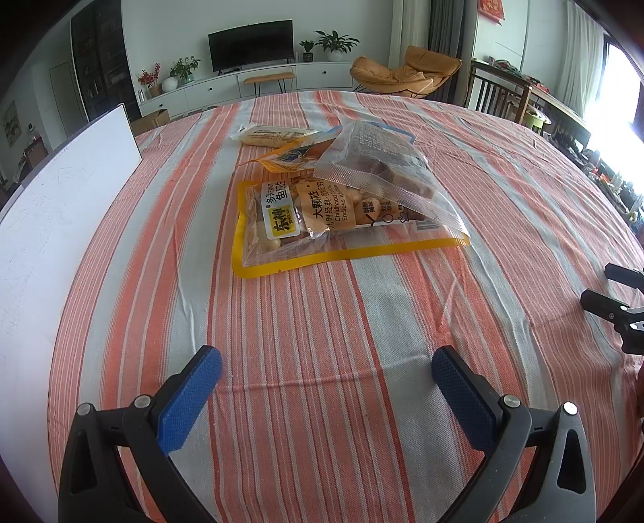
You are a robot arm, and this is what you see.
depth gap pixel (187,148) vs pixel (461,328): 14.8 cm
tabletop position in the image: (322,322)
